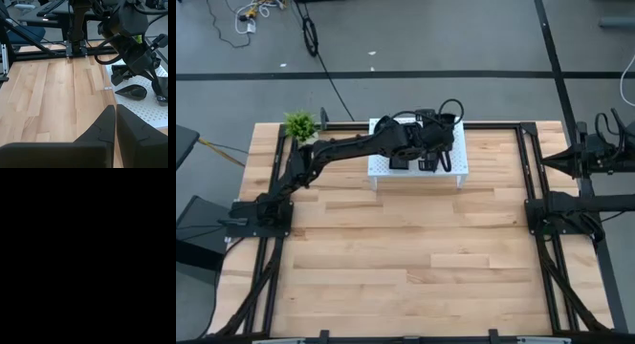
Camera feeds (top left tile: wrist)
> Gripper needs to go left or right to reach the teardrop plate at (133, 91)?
Hmm, right.
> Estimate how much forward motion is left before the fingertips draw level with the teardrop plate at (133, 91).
Something like 31.7 centimetres.
